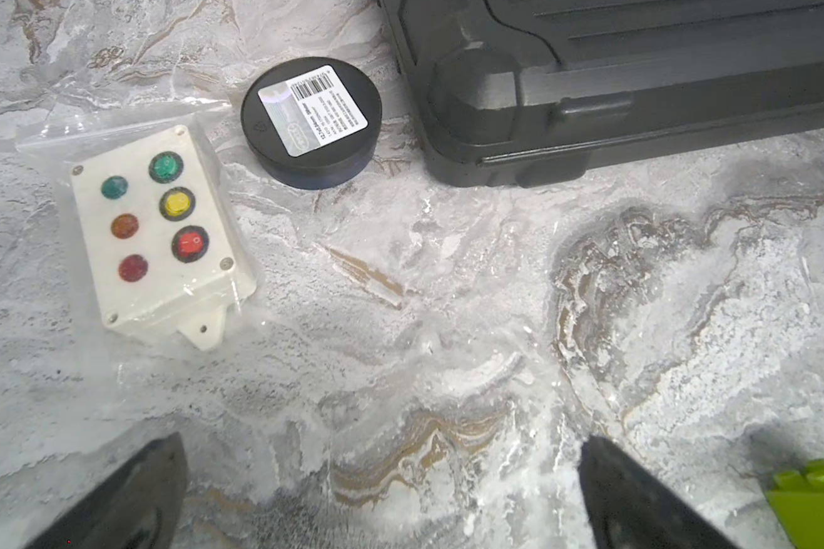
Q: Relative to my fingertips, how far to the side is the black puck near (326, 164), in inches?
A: Left 1.2 inches.
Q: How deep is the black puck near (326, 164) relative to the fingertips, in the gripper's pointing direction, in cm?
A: 15.8 centimetres.
